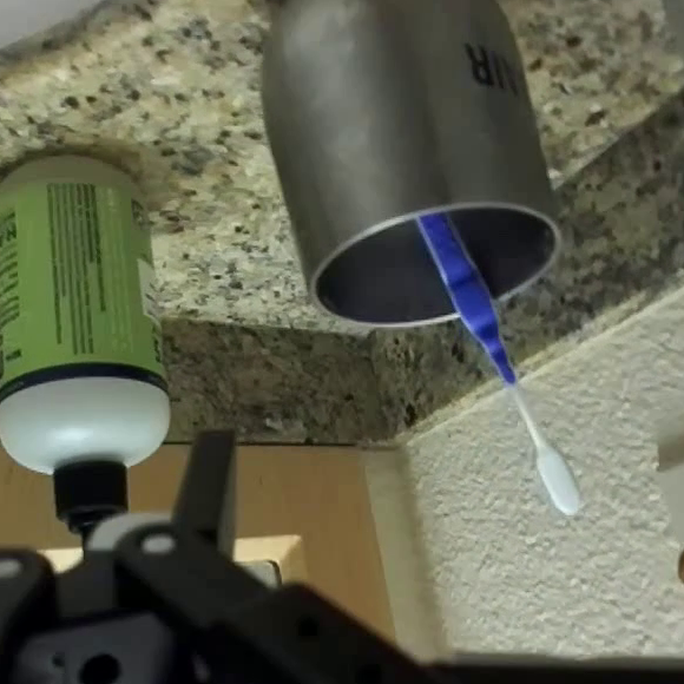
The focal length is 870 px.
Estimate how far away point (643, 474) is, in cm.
42.2
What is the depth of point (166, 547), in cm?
11.4
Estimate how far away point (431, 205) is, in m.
0.247
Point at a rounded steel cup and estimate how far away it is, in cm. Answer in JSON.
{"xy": [401, 113], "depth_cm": 25.8}
